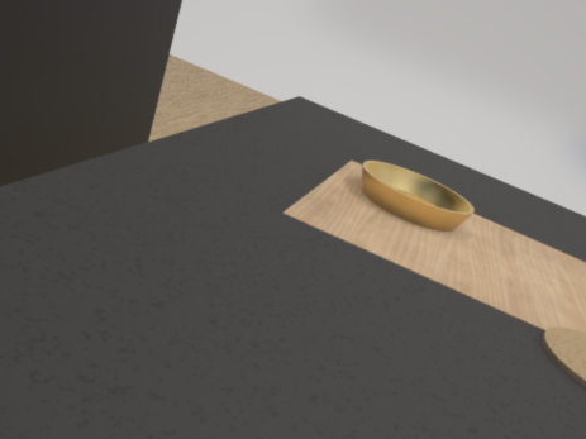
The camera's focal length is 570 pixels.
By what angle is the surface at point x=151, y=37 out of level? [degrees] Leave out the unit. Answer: 90
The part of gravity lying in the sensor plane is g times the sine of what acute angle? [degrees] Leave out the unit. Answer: 70
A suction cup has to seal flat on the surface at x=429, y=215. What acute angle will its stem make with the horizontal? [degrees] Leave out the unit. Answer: 22
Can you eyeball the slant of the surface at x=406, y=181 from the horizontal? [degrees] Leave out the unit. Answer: 67
